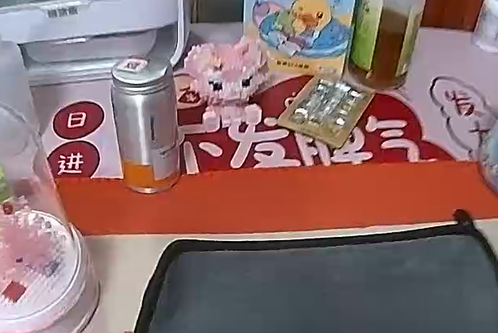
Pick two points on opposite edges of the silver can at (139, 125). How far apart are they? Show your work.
Physical span ≈ 5.1 cm
Endpoints: (115, 127), (177, 122)
Span in the image = √((177 − 115)² + (127 − 122)²) = 62 px
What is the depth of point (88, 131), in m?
0.496
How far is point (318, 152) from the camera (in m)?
0.483
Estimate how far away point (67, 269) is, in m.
0.331
